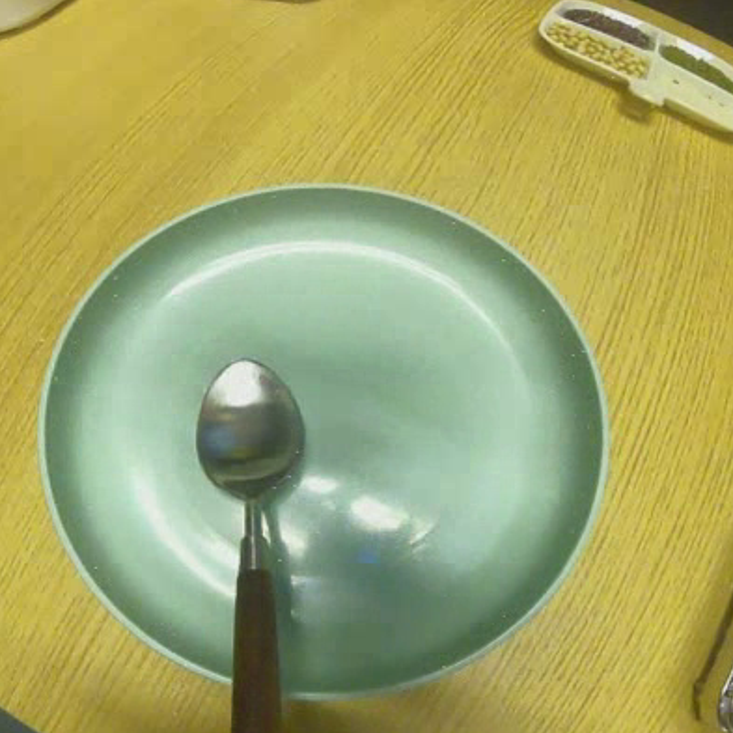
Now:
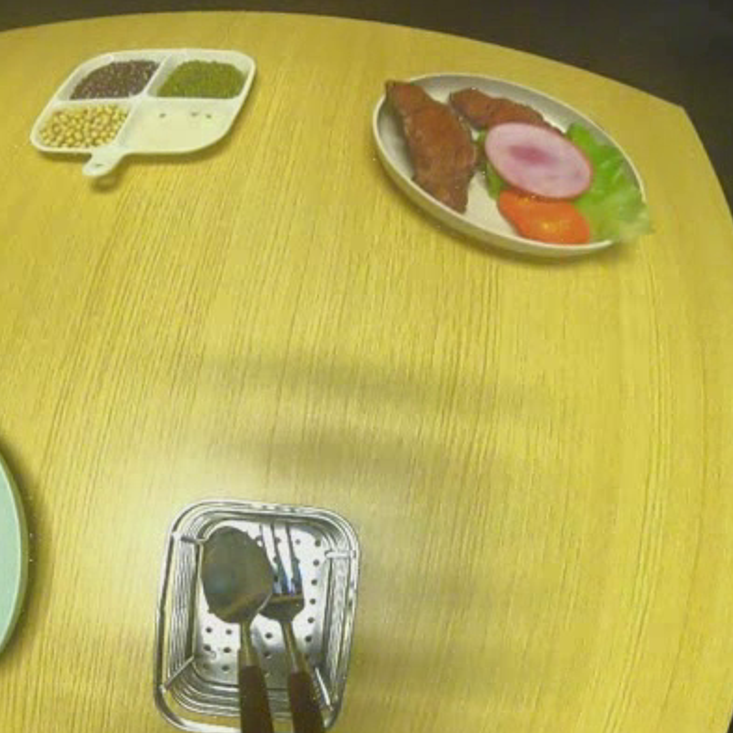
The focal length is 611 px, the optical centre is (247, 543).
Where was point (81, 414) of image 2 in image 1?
[642, 339]
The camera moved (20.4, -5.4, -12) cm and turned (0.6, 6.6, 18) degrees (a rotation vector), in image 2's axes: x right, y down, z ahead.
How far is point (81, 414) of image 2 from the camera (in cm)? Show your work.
Same point in image 1: (642, 339)
Lens distortion: too large to triangulate
Depth ≈ 34.6 cm
